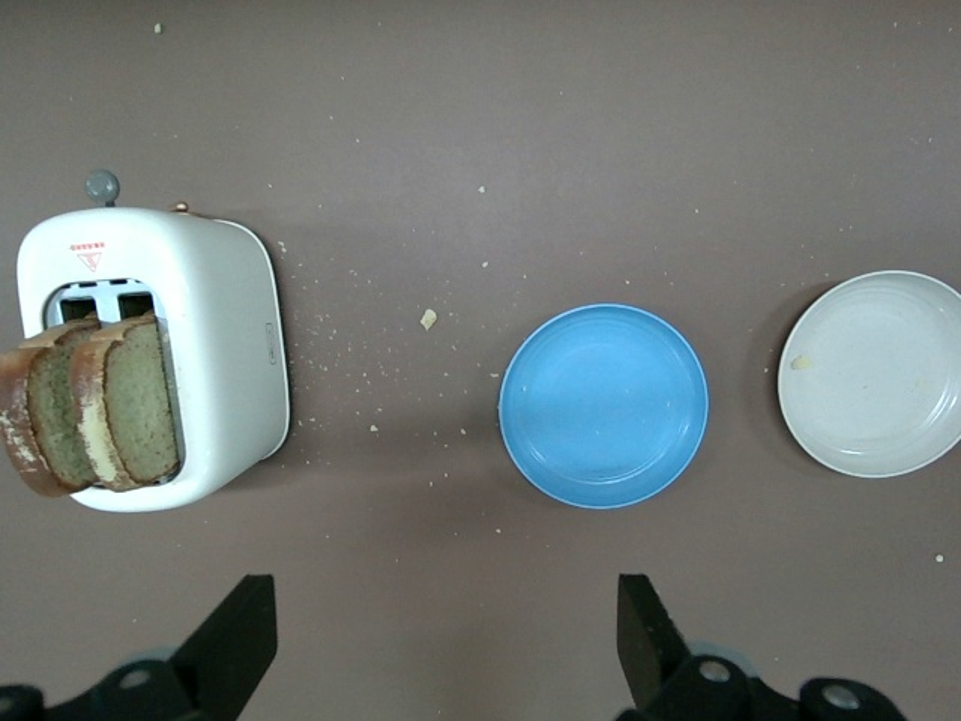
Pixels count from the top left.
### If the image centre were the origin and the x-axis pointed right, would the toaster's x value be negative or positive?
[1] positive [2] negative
2

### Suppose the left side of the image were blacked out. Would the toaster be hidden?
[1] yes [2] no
1

